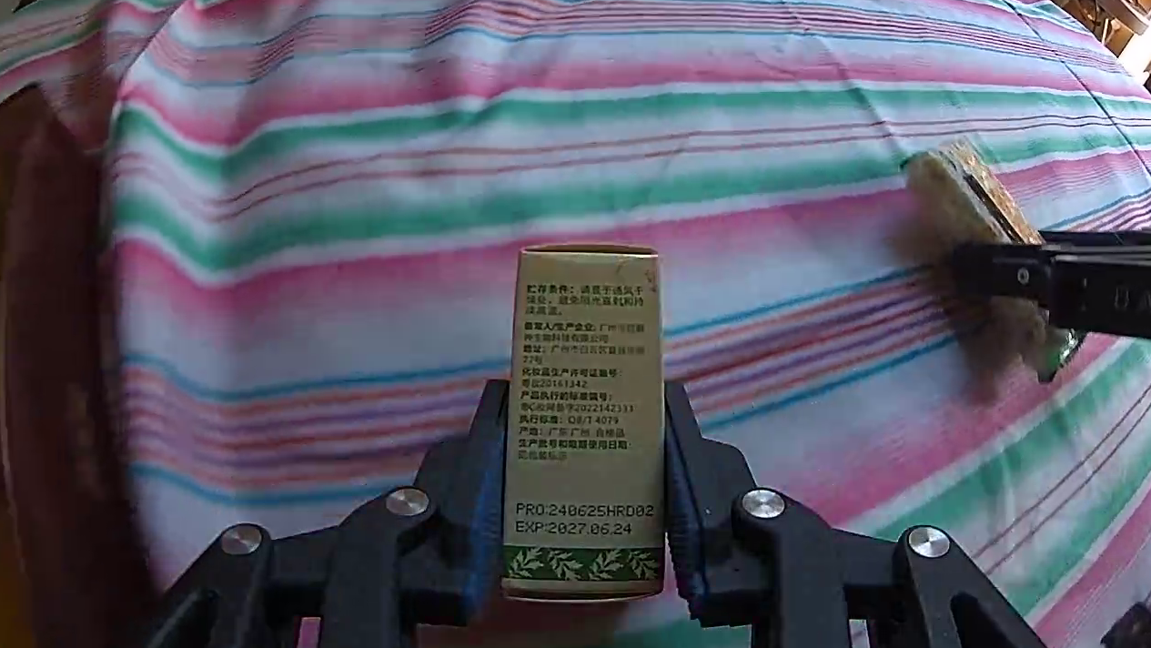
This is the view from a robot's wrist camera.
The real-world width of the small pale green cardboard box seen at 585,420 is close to 2.8 centimetres.
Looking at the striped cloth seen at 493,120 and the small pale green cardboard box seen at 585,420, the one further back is the striped cloth.
